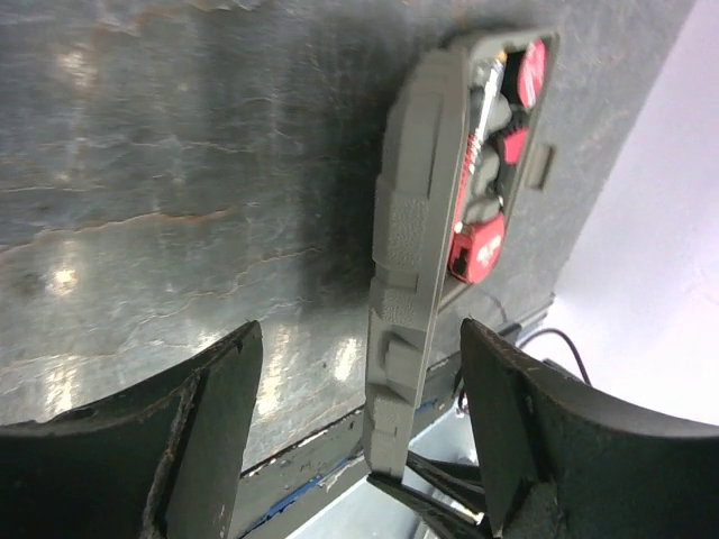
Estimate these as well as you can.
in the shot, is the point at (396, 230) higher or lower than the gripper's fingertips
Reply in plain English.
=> In the shot, the point at (396, 230) appears higher than the gripper's fingertips.
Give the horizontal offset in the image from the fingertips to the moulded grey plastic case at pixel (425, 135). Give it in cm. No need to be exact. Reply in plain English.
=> Estimate: 2 cm to the right.
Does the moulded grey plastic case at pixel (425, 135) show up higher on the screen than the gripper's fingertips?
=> Yes.
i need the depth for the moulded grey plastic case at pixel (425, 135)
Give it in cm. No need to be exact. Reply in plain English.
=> It's roughly 14 cm from the lens.
